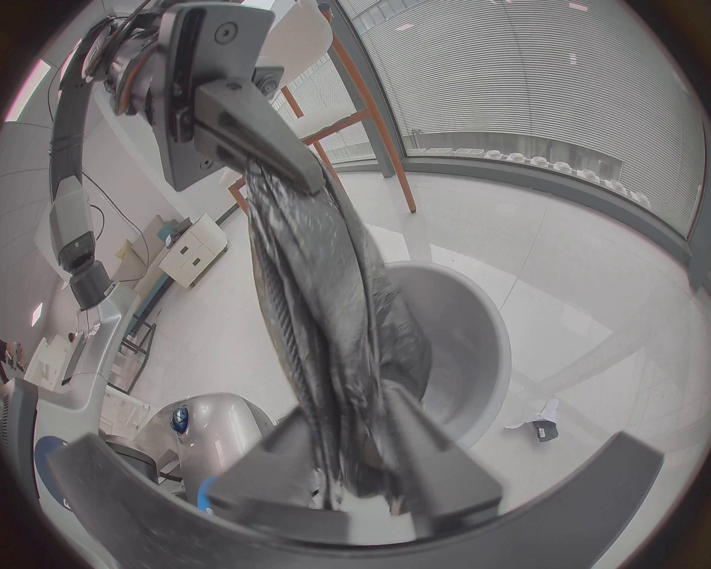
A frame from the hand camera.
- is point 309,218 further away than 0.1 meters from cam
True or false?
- False
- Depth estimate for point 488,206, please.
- 0.532 meters
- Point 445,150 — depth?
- 0.724 meters
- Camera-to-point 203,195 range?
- 2.143 meters
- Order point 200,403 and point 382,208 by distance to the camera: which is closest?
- Point 200,403
